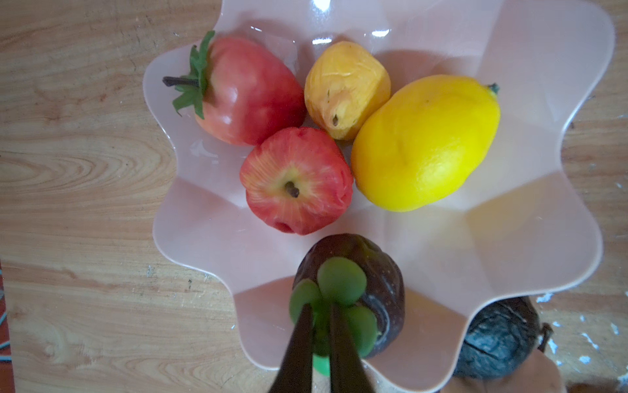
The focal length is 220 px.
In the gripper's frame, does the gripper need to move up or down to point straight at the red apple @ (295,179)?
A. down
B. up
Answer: B.
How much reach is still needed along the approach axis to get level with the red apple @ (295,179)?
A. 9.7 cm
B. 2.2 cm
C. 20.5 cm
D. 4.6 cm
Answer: D.
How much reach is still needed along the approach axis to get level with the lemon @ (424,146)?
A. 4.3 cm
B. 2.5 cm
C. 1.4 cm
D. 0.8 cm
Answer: A.
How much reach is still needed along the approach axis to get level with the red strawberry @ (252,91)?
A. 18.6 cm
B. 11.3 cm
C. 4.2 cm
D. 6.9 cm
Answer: D.
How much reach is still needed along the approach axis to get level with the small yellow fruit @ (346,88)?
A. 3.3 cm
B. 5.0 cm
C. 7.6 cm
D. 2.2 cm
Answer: C.
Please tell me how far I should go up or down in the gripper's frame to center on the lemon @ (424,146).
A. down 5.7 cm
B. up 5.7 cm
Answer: B.
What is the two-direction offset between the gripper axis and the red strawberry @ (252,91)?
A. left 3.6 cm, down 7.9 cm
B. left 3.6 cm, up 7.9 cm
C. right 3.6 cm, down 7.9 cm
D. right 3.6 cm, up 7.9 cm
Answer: B.
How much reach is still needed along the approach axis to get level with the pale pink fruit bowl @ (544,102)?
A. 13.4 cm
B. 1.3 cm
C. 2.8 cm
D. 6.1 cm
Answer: D.
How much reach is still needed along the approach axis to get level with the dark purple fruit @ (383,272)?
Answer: 1.7 cm
